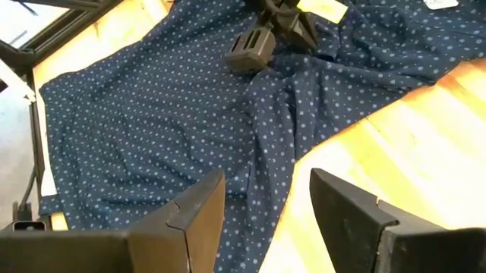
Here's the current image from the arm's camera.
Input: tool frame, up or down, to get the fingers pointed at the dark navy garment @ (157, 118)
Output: Down.
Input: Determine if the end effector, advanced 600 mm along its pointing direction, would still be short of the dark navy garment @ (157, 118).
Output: Nope.
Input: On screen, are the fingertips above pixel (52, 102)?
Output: Nope.
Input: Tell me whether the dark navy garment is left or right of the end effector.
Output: Left.
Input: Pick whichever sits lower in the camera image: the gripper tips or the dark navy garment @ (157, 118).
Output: The gripper tips.
